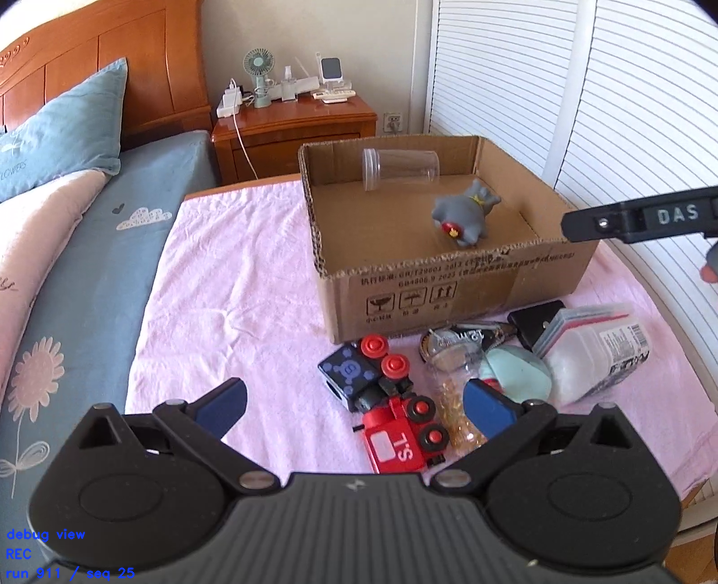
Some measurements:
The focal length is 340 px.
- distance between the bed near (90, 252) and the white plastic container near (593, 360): 30 inches
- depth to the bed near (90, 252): 19 inches
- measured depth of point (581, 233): 6 inches
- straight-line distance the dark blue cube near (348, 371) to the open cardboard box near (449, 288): 4 inches
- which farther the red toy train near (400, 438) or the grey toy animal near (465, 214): the grey toy animal
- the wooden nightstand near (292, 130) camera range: 33 inches
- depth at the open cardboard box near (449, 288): 9 inches
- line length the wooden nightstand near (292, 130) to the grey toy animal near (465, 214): 29 inches
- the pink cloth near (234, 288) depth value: 12 inches
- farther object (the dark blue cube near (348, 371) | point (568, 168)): point (568, 168)
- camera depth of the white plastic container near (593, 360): 7 inches
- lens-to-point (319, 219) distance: 14 inches
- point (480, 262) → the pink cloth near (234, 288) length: 9 inches
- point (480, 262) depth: 9 inches
